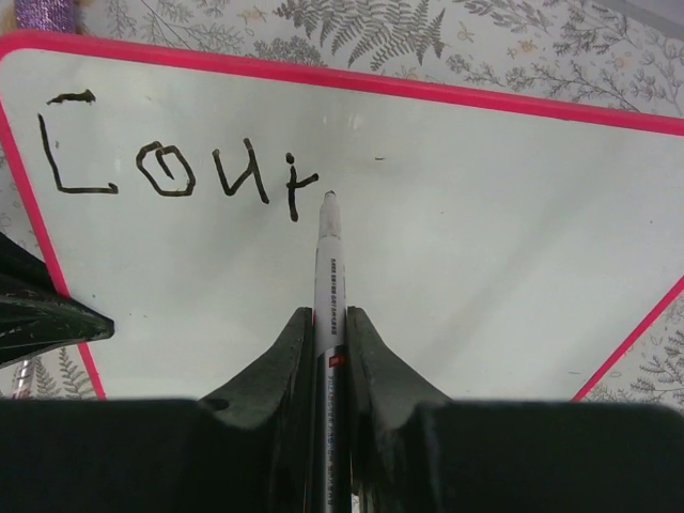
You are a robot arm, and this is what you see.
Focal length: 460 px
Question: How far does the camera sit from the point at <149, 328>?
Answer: Around 27.7 cm.

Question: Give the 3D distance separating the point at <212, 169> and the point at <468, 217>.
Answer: Best guess: 12.2 cm.

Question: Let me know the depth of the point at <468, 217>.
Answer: 22.5 cm or so.

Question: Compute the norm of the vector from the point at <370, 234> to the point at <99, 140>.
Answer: Approximately 12.9 cm.

